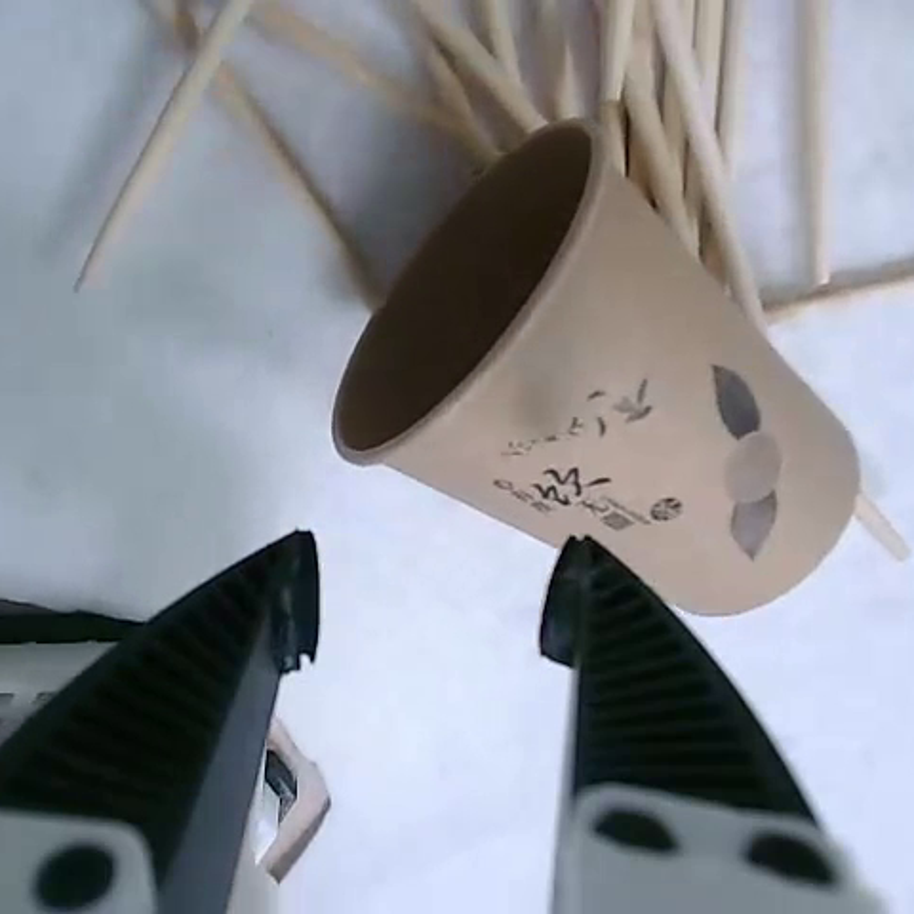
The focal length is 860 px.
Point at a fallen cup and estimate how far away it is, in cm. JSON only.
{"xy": [604, 381], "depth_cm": 13.4}
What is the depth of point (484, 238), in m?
0.180
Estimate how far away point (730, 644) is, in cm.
24.3
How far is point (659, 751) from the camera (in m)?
0.086
